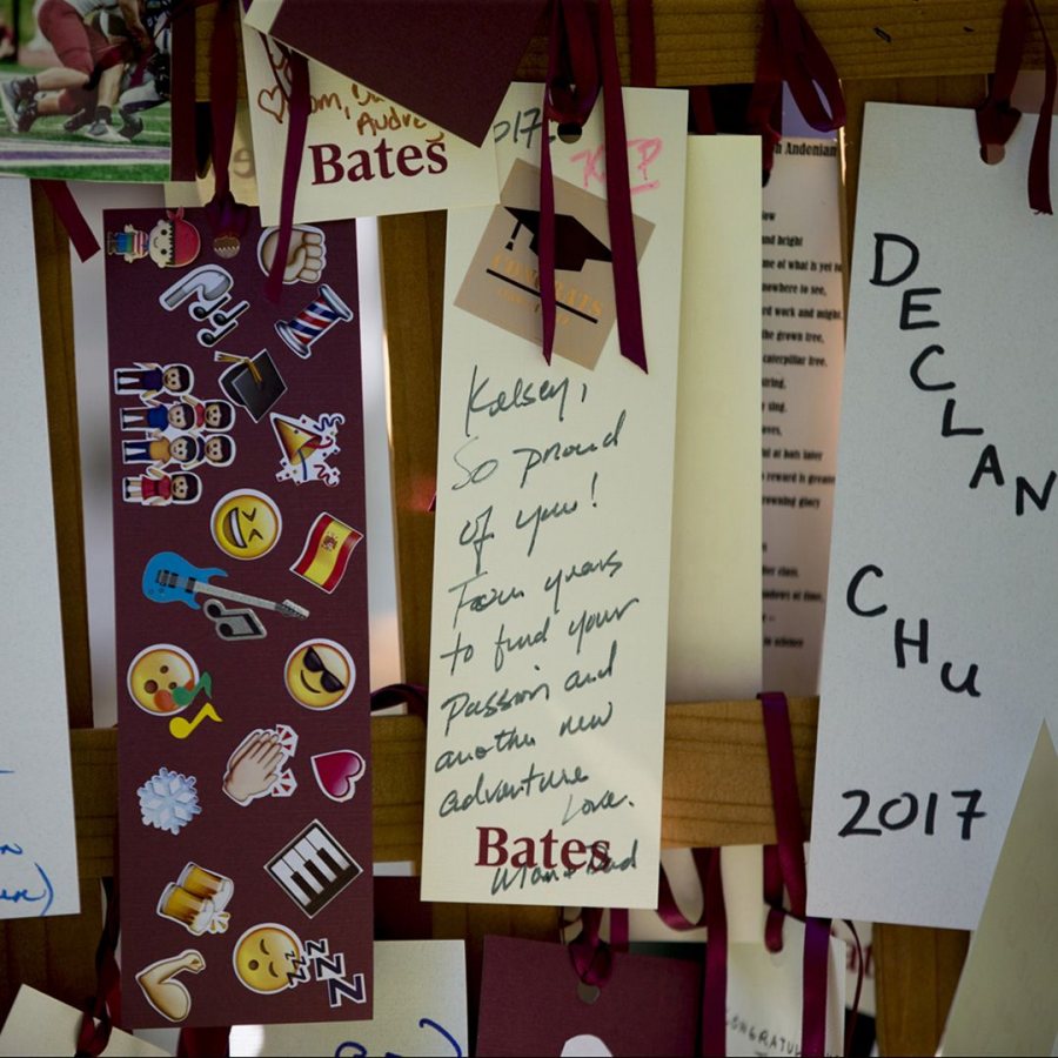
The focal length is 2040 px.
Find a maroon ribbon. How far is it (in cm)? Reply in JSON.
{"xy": [290, 163], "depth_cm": 51.0}
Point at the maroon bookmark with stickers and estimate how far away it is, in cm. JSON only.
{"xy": [240, 621], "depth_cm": 52.1}
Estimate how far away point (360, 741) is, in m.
0.53
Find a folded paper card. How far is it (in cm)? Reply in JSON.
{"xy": [553, 531], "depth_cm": 52.6}
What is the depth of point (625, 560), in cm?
52.7
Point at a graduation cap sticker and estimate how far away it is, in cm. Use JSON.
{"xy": [575, 266], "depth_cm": 52.2}
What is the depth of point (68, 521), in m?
0.53
